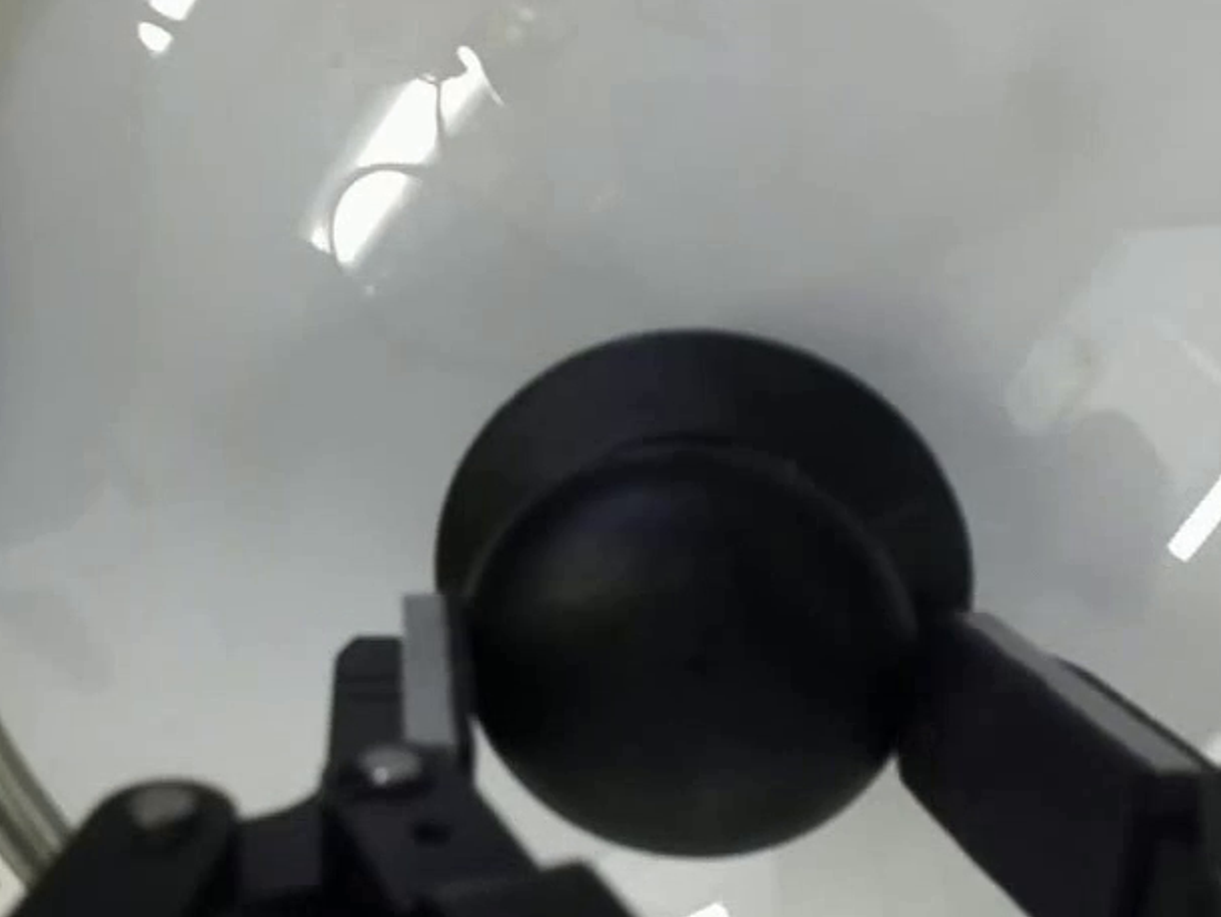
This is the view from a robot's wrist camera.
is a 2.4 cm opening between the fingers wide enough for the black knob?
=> nope
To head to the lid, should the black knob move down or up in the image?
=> up
